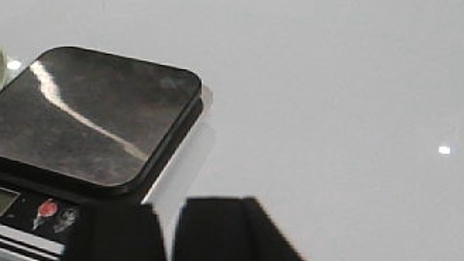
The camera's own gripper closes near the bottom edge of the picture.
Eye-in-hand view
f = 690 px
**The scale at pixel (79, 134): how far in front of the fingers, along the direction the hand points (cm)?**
It's 31.7 cm.

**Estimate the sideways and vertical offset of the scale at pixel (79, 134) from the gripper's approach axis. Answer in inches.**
To line the gripper up with the scale at pixel (79, 134) in its own frame, it should move 2.1 in to the left and 5.4 in down.

